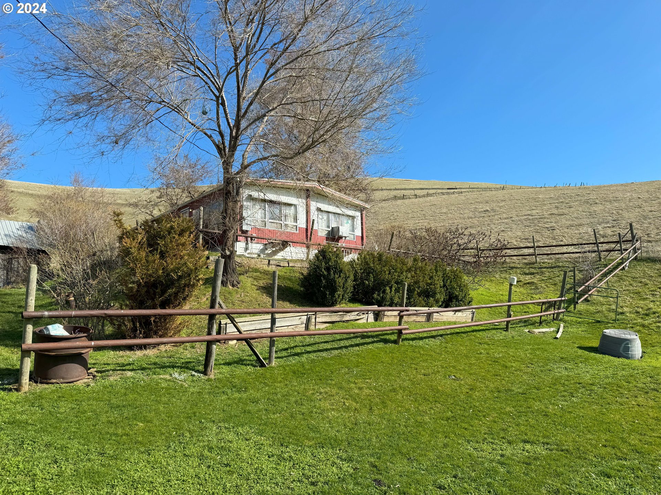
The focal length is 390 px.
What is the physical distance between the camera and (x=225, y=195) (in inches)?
488

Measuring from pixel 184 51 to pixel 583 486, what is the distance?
40.8ft

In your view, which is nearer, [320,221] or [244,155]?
[244,155]

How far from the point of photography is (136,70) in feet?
33.3

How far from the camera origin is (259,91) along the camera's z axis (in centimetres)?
1167

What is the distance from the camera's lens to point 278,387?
603cm

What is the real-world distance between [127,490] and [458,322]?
10.1 meters

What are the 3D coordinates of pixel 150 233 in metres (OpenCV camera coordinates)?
(-3.78, -0.29, 8.23)

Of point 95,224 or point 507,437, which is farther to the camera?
point 95,224

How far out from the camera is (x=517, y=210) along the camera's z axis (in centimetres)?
3703

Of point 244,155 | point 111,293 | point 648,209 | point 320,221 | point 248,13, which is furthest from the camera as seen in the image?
point 648,209

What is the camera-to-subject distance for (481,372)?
764cm

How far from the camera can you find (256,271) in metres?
14.3

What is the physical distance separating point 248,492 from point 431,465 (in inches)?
77.0

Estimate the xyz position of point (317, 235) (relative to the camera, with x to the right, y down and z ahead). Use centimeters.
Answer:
(-69, -62, 2109)

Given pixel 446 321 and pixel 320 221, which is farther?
pixel 320 221

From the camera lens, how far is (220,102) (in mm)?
12047

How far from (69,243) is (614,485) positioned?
1232 cm

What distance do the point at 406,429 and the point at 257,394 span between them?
7.09 feet

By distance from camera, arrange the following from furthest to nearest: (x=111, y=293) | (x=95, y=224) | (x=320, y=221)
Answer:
(x=320, y=221) > (x=95, y=224) > (x=111, y=293)

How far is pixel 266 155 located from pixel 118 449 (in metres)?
9.27

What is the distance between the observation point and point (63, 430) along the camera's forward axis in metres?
4.04

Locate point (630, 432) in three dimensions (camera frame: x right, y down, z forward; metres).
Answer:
(4.10, 2.53, 5.36)
